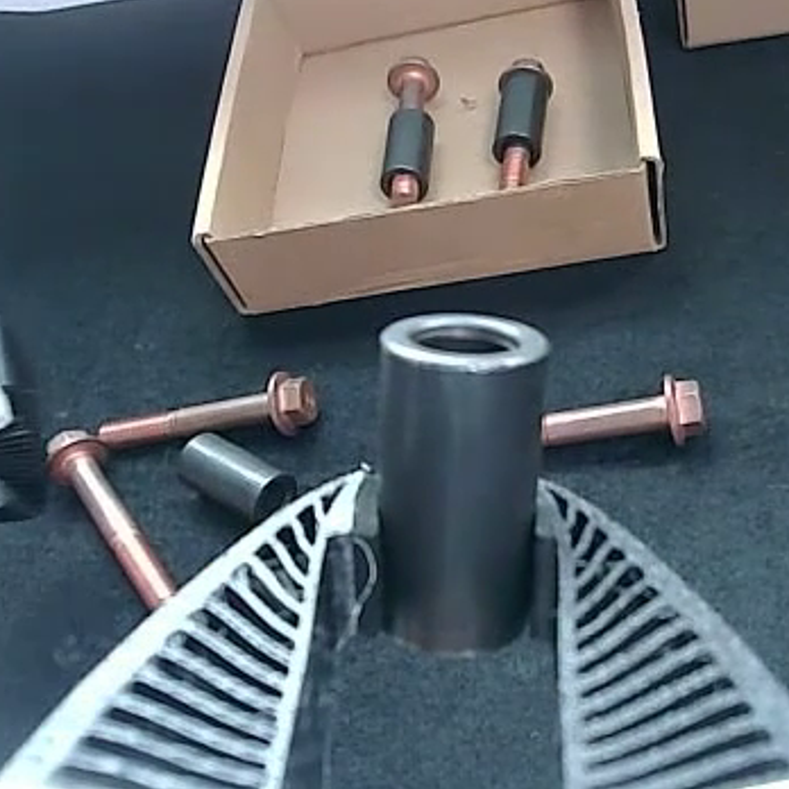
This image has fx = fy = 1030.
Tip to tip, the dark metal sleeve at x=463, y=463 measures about 4 cm.
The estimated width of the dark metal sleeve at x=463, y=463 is 2 cm.
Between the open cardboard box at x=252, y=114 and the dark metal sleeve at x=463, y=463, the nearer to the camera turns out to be the dark metal sleeve.
